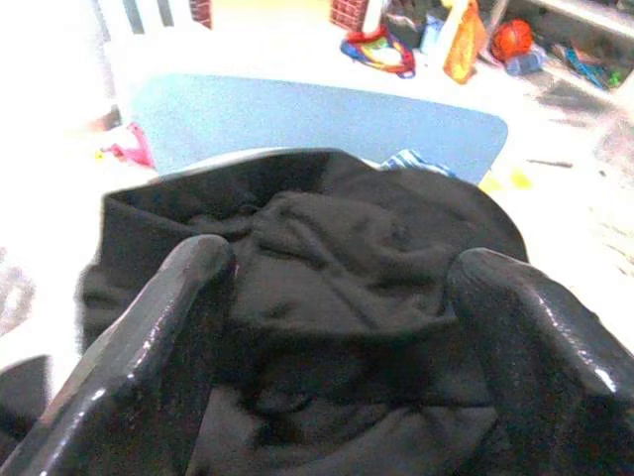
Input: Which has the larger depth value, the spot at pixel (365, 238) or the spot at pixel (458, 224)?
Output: Ranking the spot at pixel (365, 238) and the spot at pixel (458, 224) by depth, the farther comes out as the spot at pixel (458, 224).
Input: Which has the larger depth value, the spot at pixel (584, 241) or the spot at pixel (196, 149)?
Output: Ranking the spot at pixel (584, 241) and the spot at pixel (196, 149) by depth, the farther comes out as the spot at pixel (584, 241).
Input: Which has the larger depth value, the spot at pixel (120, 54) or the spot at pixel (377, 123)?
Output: Ranking the spot at pixel (120, 54) and the spot at pixel (377, 123) by depth, the farther comes out as the spot at pixel (120, 54).
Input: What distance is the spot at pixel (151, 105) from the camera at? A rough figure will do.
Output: In camera coordinates, the spot at pixel (151, 105) has a depth of 40 cm.
